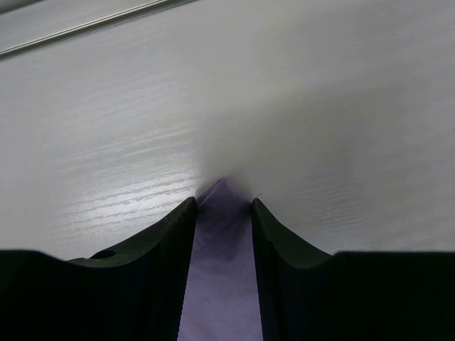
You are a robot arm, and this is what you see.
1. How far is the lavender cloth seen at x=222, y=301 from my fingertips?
About 58 mm.
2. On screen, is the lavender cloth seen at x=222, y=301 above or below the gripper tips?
Below.
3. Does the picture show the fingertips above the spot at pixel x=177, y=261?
Yes.
